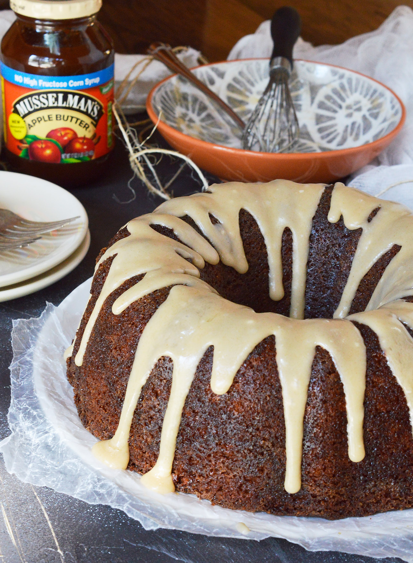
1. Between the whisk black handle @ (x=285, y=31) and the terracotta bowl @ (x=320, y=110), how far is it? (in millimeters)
61 millimeters.
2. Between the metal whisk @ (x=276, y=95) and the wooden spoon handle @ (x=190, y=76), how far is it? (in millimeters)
61 millimeters.
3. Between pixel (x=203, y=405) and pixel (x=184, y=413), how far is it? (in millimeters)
10 millimeters.
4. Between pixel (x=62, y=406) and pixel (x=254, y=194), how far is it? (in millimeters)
150 millimeters.
